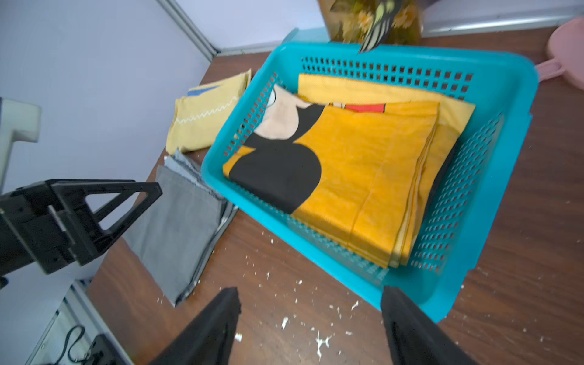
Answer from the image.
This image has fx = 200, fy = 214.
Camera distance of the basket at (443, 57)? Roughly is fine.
9 inches

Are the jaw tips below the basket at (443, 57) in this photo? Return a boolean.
true

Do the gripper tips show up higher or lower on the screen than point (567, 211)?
lower

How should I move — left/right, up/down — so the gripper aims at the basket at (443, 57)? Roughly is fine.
right by 6 inches, then up by 4 inches

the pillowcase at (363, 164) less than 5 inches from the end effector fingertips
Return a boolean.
false

